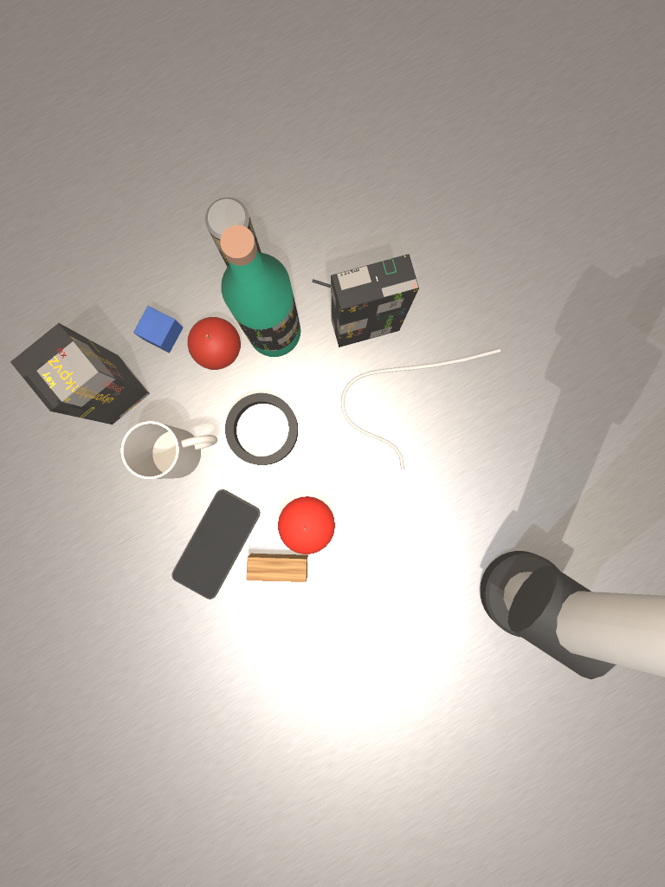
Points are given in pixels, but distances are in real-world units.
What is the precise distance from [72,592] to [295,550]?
0.327 meters

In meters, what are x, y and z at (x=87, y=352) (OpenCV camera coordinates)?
(-0.282, -0.105, 0.626)

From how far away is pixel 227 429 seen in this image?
74.6cm

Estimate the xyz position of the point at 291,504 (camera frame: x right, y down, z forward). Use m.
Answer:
(-0.054, 0.080, 0.713)

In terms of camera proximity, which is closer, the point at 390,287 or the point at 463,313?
the point at 390,287

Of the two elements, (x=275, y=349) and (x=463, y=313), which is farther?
(x=463, y=313)

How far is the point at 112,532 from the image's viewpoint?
0.763m

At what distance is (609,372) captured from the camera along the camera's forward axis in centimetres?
77.4

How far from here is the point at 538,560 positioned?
0.726 metres

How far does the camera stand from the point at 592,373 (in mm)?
774

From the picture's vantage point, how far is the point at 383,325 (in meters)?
0.718

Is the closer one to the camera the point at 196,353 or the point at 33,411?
the point at 196,353

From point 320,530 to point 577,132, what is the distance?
0.685 m

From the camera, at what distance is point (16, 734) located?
0.748 metres

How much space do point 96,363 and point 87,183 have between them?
343 millimetres

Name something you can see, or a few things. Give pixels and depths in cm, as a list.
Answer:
- mug (159, 450): 76.5 cm

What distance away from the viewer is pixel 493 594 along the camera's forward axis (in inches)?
28.47

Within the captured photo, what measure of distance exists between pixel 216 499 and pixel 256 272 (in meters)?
0.349
